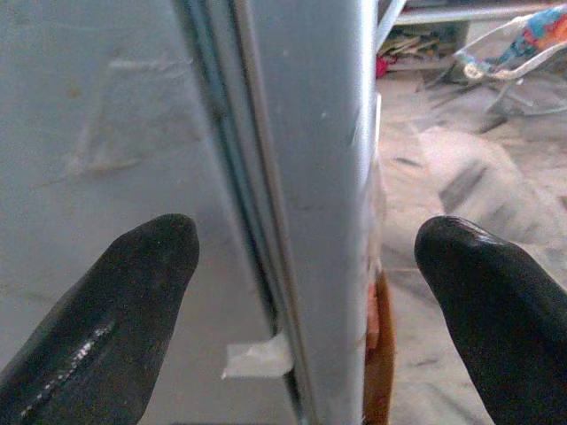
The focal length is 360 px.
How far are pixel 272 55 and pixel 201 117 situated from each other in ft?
0.10

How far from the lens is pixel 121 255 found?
0.232 ft

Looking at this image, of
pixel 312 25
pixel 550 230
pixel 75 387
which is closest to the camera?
pixel 75 387

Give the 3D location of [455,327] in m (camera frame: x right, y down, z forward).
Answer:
(0.040, 0.027, 0.083)

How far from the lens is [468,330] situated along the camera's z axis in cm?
7.8

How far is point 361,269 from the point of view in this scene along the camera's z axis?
126mm

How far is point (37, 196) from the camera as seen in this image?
119 mm

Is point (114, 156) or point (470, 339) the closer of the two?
point (470, 339)

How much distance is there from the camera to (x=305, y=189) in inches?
3.99

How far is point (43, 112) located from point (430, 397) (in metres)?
0.89

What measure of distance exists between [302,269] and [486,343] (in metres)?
0.06

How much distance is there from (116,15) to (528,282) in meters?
0.10

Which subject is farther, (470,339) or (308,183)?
(308,183)

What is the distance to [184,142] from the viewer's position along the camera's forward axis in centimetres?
10.4

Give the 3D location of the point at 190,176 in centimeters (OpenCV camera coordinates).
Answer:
(-2.9, -1.1, 11.0)

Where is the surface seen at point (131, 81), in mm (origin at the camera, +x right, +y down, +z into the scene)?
(-41, -34, 95)

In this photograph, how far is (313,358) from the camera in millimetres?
169

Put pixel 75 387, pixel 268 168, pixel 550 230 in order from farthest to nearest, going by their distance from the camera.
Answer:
1. pixel 550 230
2. pixel 268 168
3. pixel 75 387

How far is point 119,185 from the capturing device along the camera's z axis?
0.11 meters

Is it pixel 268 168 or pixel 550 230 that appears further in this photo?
pixel 550 230

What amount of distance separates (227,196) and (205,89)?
0.04 metres

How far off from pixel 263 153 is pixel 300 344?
0.10 metres

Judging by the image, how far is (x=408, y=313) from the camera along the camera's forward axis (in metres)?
0.92
